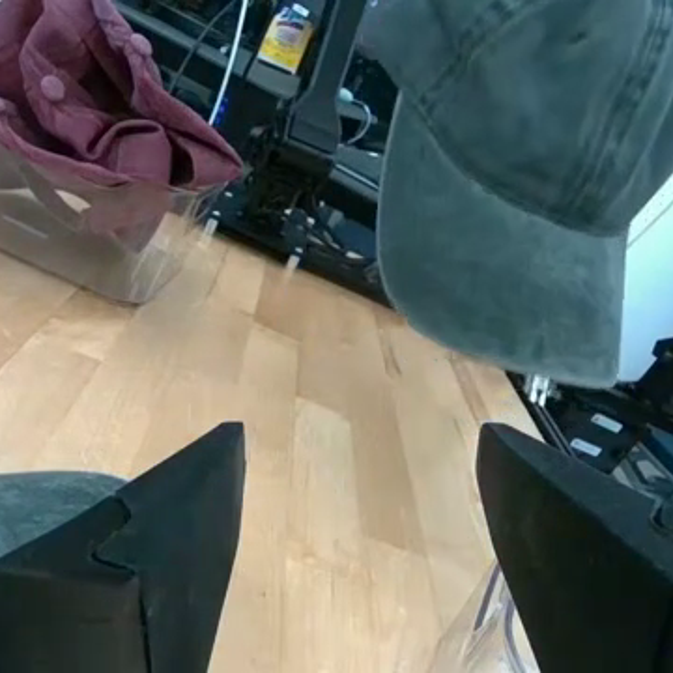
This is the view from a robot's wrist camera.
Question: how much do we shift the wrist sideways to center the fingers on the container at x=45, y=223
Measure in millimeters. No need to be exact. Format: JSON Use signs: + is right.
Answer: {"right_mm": -207}

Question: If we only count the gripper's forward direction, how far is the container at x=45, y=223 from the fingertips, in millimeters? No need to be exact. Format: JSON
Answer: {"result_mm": 380}

